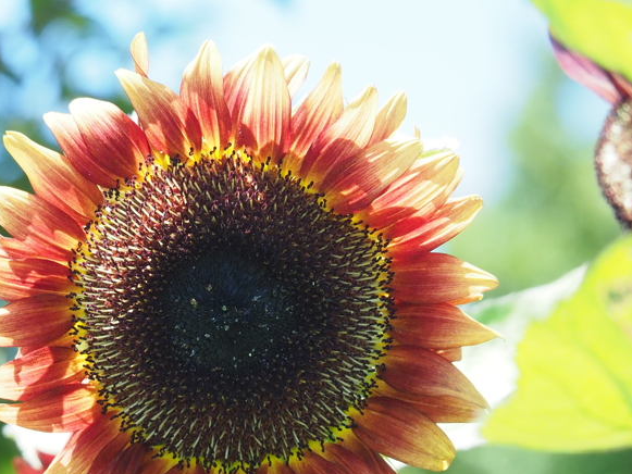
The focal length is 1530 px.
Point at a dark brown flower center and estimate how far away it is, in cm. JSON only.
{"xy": [230, 311], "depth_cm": 47.3}
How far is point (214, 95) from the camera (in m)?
0.449
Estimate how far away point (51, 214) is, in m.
0.468
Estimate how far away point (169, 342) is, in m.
0.476
